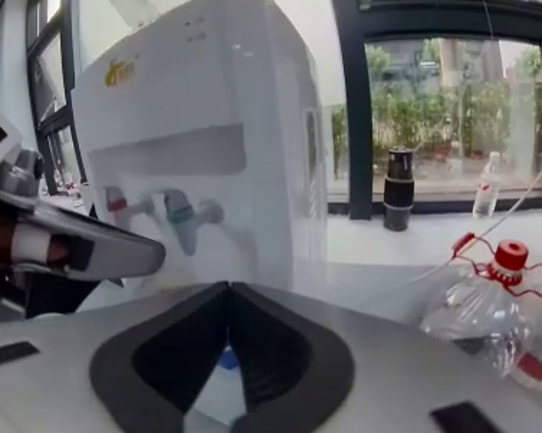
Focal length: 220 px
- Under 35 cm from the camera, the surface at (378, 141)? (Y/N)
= N
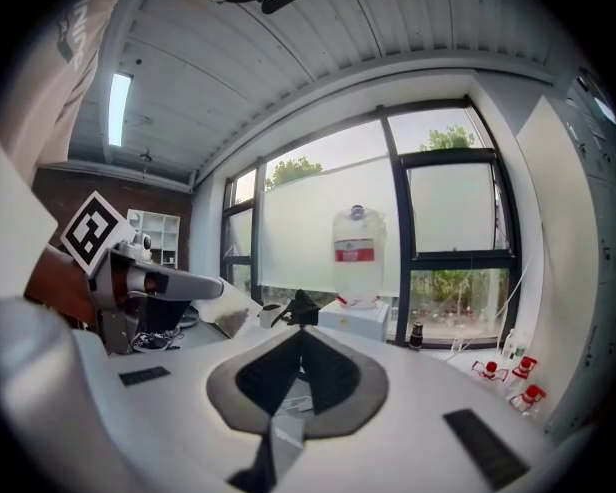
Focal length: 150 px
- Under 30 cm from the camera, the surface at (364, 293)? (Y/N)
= N
